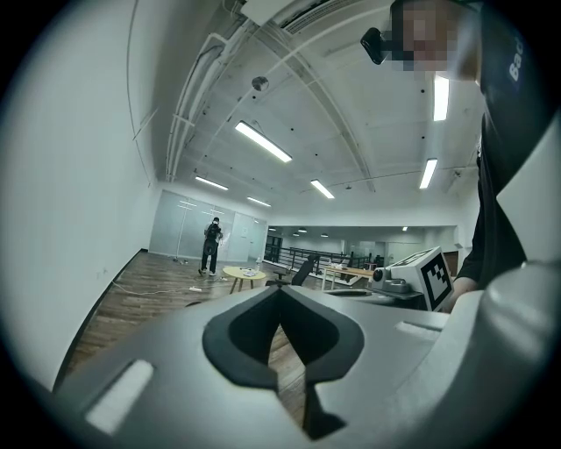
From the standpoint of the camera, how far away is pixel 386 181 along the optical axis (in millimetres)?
3133

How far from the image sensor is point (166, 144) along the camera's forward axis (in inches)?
91.36

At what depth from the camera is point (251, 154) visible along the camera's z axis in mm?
3409

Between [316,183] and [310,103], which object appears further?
[316,183]

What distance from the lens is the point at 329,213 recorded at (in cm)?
468.9

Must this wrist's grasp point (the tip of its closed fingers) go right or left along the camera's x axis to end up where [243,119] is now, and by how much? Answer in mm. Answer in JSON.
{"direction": "left", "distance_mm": 744}

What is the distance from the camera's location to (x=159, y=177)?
3.349 meters

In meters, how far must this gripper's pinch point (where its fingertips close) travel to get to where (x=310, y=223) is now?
5.071

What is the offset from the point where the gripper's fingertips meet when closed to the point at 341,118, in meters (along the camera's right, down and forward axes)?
(0.947, -1.647, 1.522)

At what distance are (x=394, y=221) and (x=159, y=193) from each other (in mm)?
7663

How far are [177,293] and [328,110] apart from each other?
3.760m

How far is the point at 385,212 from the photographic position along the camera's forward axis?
361.1 cm

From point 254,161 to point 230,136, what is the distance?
1.091m

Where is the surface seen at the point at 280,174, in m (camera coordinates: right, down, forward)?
(0.015, -1.549, 4.227)

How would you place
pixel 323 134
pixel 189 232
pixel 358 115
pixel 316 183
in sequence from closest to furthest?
pixel 358 115 < pixel 323 134 < pixel 316 183 < pixel 189 232

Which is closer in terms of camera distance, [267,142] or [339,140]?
[267,142]

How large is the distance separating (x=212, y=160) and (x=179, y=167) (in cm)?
127.8

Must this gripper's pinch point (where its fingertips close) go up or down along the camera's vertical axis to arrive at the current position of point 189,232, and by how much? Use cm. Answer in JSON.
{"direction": "down", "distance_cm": 33.6}

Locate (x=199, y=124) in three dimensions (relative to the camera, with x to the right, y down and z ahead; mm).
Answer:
(-1854, -2266, 2373)

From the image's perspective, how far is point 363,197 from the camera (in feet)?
13.214

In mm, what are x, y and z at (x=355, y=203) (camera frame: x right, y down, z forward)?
(2613, -619, 4184)

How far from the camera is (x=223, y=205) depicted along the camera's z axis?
5047 mm

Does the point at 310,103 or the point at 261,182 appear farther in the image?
the point at 261,182

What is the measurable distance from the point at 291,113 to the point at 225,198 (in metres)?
4.049

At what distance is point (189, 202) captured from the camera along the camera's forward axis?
13.642ft

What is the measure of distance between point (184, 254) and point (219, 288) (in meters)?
2.633

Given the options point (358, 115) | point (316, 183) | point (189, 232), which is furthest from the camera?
point (189, 232)
